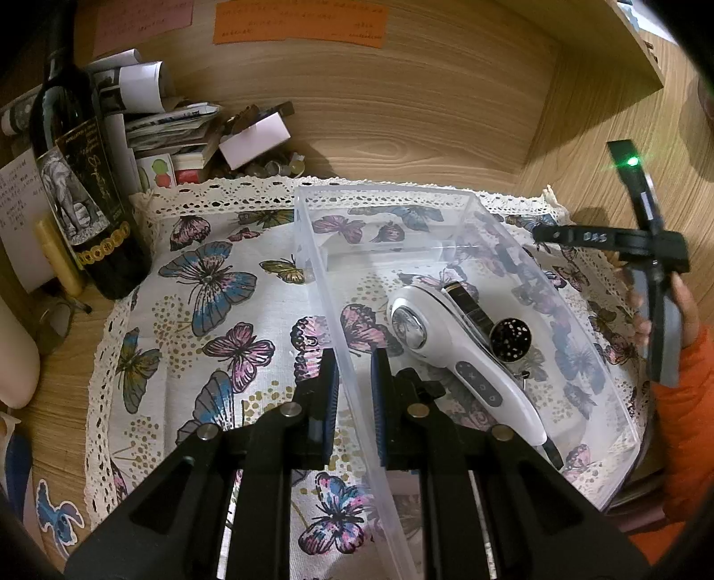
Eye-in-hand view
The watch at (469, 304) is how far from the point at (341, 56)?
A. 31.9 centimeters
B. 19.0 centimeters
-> A. 31.9 centimeters
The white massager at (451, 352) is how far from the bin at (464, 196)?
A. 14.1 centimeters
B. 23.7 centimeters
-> A. 14.1 centimeters
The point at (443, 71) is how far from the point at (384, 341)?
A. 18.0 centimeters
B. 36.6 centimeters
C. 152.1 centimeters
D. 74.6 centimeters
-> B. 36.6 centimeters
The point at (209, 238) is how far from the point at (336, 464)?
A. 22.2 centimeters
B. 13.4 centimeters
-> A. 22.2 centimeters
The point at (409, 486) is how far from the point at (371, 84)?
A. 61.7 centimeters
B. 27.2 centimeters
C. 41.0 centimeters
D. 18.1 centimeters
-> C. 41.0 centimeters
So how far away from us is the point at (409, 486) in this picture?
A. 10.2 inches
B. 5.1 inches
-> B. 5.1 inches
